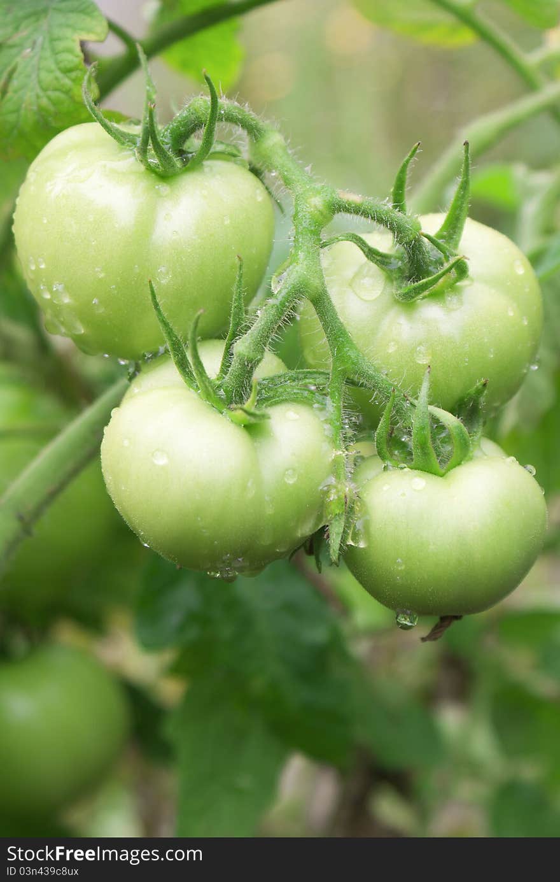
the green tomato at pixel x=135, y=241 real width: 0.07 m
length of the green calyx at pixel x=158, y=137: 0.05 m
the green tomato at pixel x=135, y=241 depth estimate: 0.35 m
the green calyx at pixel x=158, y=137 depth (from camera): 0.34 m
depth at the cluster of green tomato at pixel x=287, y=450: 0.33 m
